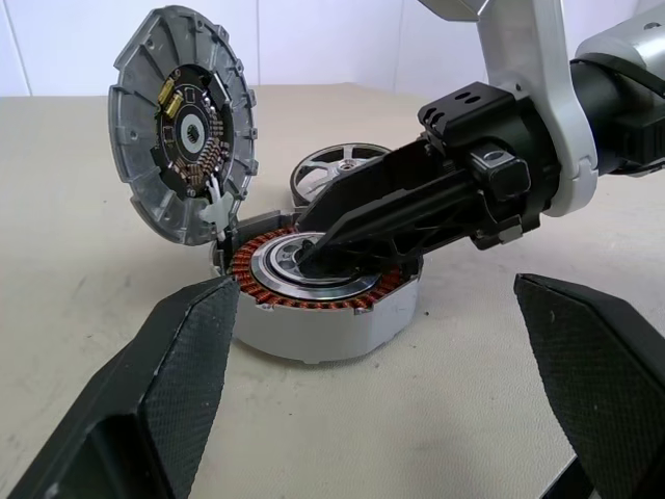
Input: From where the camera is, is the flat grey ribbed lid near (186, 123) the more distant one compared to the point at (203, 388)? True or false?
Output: True
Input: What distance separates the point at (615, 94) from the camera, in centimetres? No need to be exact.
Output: Around 15cm
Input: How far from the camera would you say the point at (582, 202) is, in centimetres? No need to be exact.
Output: Around 16cm
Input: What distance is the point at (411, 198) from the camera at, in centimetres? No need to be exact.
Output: Around 15cm
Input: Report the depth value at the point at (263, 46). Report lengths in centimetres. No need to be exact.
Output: Around 82cm
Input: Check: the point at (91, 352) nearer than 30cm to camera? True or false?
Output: True
